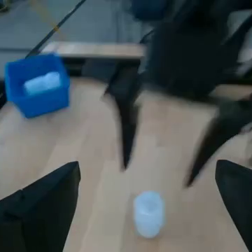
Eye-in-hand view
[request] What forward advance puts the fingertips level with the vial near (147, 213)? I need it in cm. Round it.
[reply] ~10 centimeters
